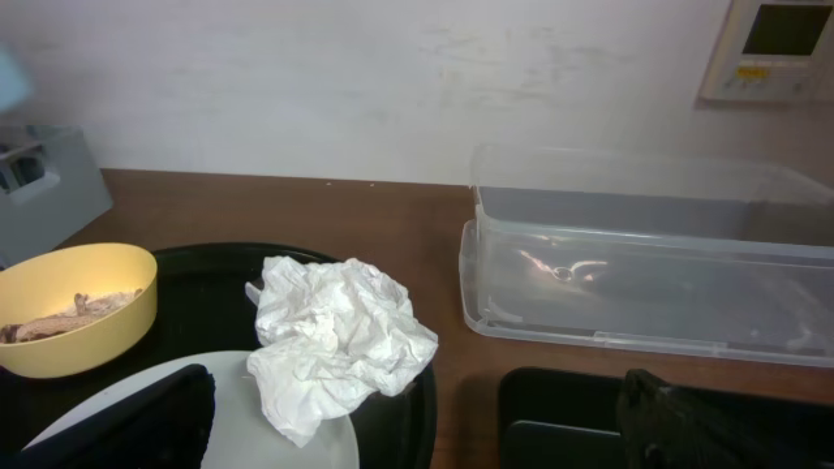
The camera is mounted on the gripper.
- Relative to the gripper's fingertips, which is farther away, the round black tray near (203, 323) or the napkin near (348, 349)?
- The round black tray
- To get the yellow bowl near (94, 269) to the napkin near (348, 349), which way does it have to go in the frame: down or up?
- Down
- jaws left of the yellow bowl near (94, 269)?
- No
